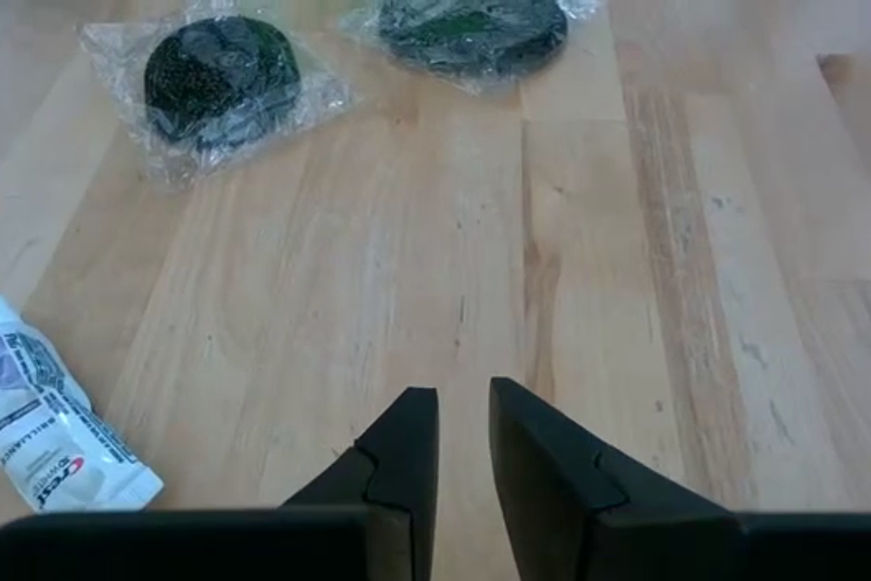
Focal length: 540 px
To be in line with the white tube at (43, 425), the fingertips should slide five inches left.
